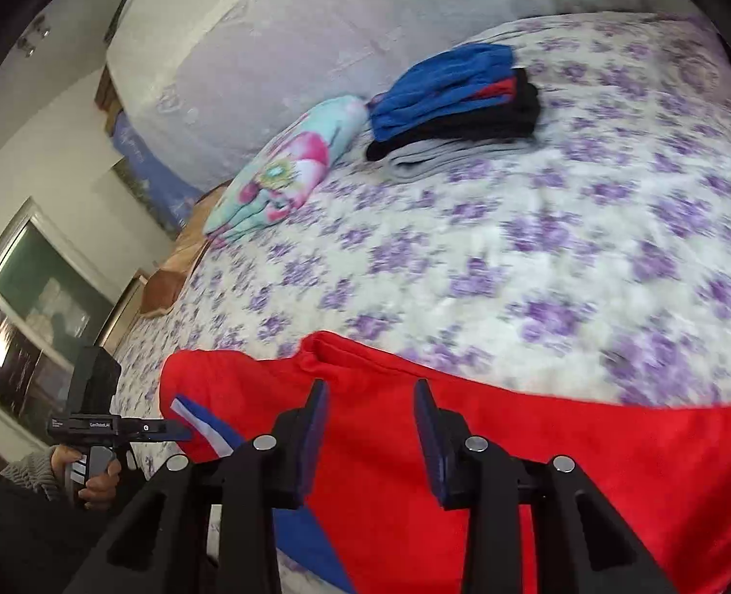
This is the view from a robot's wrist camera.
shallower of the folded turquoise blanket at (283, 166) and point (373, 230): point (373, 230)
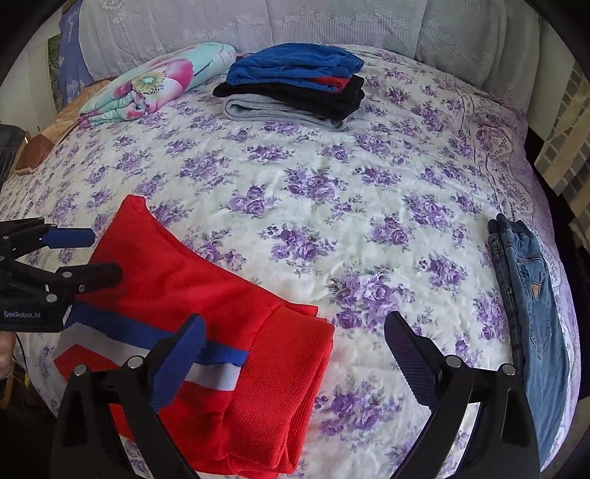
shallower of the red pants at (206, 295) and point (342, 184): the red pants at (206, 295)
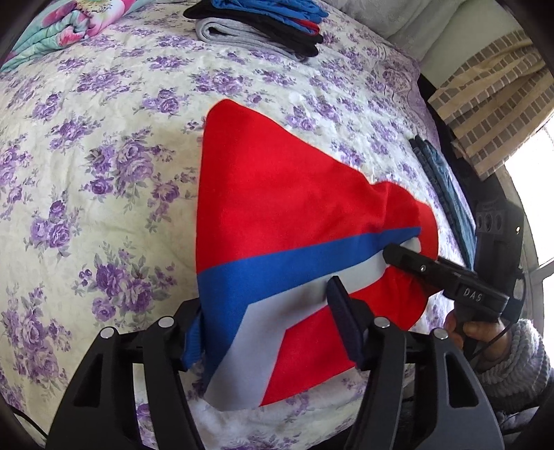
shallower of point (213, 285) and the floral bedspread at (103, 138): point (213, 285)
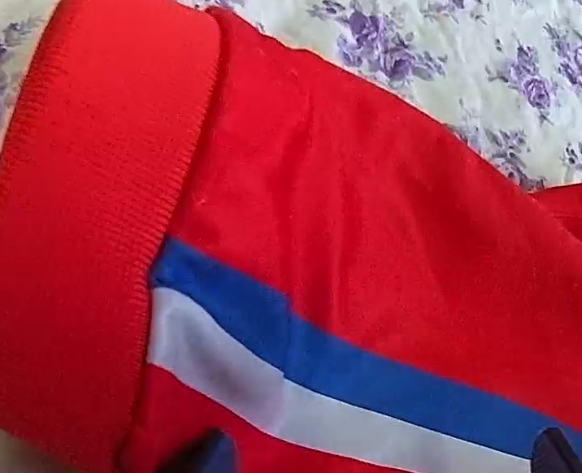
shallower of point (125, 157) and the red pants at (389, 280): point (125, 157)
